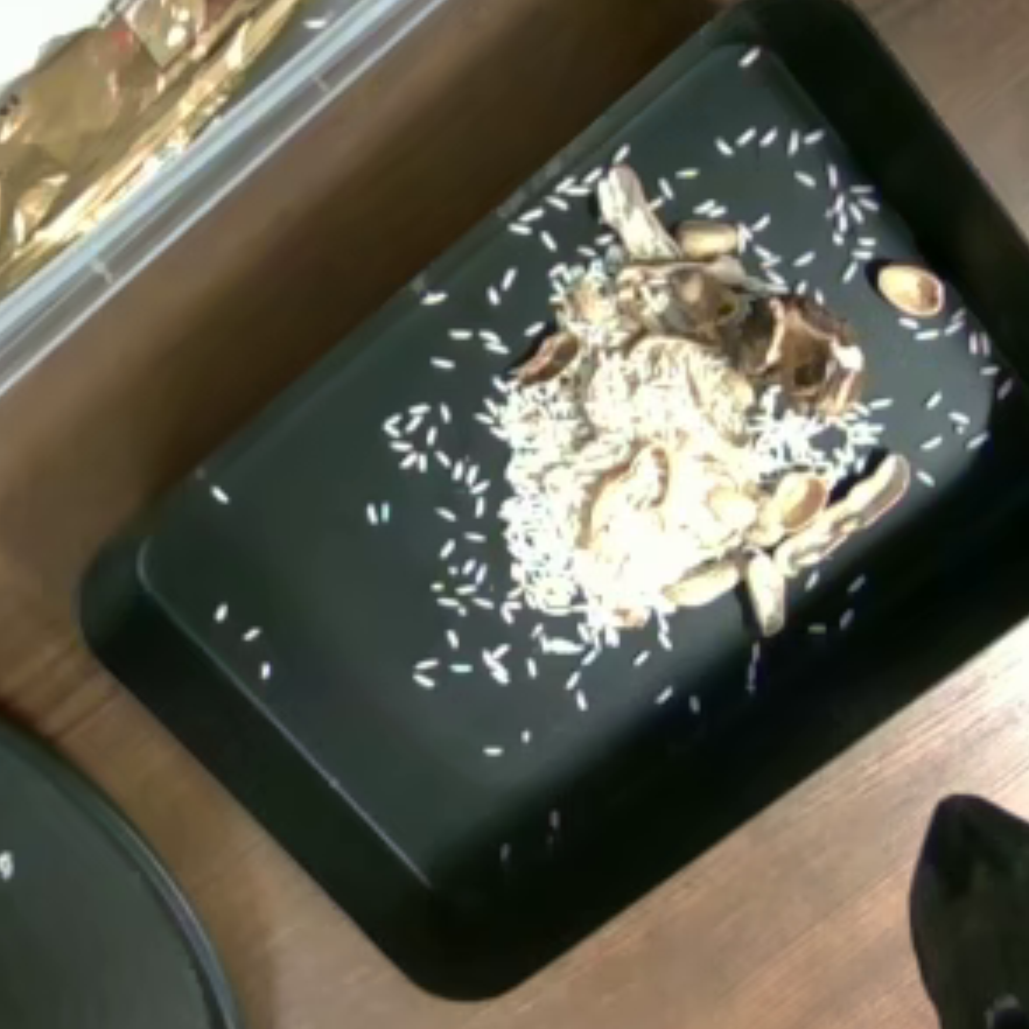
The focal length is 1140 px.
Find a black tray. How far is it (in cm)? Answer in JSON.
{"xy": [484, 806], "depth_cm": 38.2}
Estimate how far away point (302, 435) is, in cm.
35.8
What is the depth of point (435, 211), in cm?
34.4
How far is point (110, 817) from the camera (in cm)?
38.2
